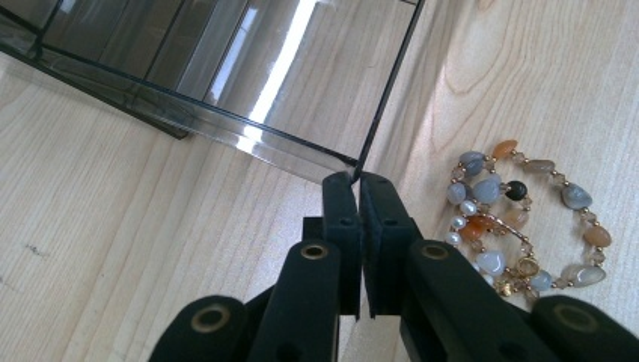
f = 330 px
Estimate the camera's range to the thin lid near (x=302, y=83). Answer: approx. 0.156 meters
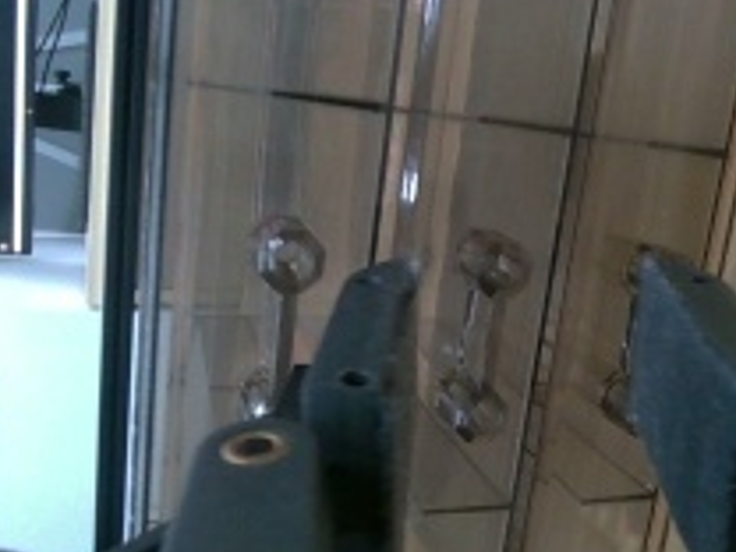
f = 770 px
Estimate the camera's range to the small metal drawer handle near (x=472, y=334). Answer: approx. 0.115 meters
